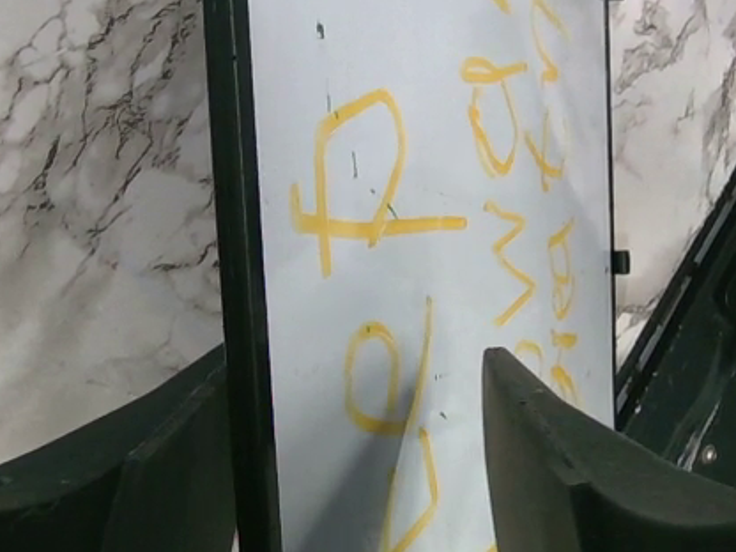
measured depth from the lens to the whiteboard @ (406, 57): 159 millimetres.
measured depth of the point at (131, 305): 274 millimetres.
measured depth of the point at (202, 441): 111 millimetres.
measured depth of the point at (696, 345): 450 millimetres.
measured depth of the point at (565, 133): 287 millimetres.
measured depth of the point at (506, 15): 222 millimetres.
